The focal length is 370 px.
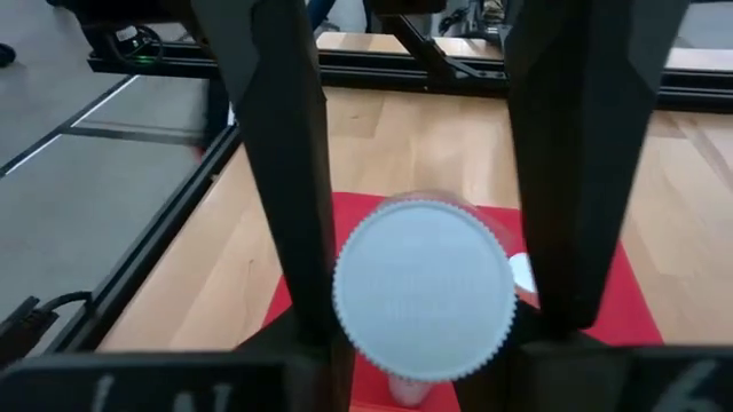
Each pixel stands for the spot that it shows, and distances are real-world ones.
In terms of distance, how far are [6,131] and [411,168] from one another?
94.83 inches

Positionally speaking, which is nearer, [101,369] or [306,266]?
[101,369]

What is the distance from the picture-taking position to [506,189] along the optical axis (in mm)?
350

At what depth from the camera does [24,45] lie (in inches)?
106.53

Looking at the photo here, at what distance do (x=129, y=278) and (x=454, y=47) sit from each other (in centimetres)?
53.3

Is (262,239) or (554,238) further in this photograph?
(262,239)

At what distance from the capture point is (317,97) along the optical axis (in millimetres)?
63

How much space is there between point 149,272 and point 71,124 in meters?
2.13

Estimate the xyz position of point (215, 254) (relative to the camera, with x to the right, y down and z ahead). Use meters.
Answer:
(-0.120, 0.040, 0.296)

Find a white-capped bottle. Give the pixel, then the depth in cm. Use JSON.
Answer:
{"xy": [424, 290], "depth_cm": 5.4}

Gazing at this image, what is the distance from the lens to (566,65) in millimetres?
64

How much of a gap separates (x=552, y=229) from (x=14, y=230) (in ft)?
6.02

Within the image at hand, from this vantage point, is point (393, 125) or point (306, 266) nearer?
point (306, 266)

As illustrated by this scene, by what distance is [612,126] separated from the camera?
0.06 m

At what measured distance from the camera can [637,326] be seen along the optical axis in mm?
178

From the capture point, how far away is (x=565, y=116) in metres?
0.06

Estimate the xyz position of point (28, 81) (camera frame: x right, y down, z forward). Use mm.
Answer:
(-2087, -761, 2264)

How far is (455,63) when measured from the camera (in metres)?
0.49
